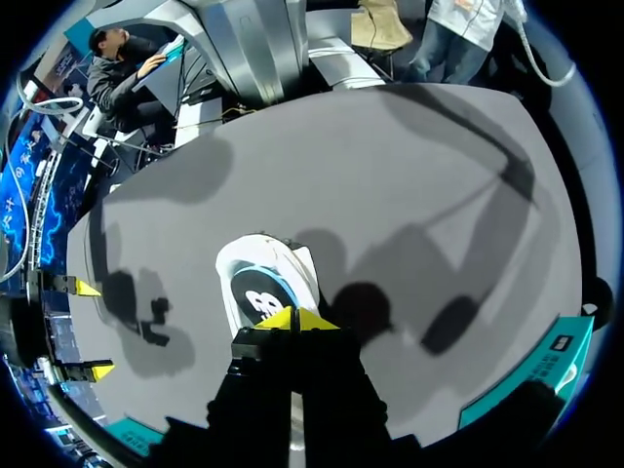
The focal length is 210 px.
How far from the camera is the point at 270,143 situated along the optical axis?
30.3 centimetres

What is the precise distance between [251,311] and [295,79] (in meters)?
0.719

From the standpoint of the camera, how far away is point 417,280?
0.233 m

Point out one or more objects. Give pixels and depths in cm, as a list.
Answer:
- insole (260,292): 16.5 cm

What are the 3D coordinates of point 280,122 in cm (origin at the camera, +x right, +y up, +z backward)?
(-4.1, 18.7, -31.1)

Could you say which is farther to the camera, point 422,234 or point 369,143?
point 369,143

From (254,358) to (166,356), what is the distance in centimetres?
32.7

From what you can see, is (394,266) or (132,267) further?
(132,267)

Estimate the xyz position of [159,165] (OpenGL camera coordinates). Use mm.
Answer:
(-300, 140, -331)

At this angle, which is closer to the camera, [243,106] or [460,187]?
[460,187]

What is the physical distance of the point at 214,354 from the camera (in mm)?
242

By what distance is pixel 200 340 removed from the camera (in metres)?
0.249

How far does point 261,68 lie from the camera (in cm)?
45.4

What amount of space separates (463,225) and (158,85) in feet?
4.087

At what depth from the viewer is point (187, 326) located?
256 mm

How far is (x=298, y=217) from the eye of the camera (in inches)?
10.66

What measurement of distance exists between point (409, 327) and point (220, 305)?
0.254 metres

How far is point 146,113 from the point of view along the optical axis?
809mm
